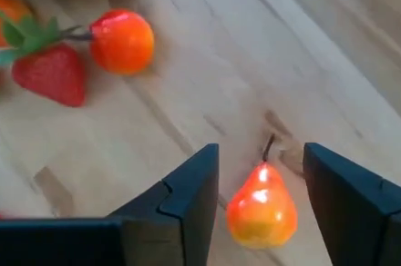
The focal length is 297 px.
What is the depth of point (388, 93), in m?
0.14
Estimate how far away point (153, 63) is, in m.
0.16
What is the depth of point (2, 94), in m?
0.17
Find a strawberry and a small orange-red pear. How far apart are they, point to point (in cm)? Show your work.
Strawberry: pixel (49, 74), depth ≈ 14.1 cm
Small orange-red pear: pixel (261, 202), depth ≈ 12.5 cm
Offset in the image plane ≈ 11.5 cm
Depth offset = 14.1 - 12.5 = 1.6 cm
Total distance = sqrt(offset in the image plane^2 + depth offset^2) = sqrt(11.5^2 + 1.6^2) = 11.6 cm
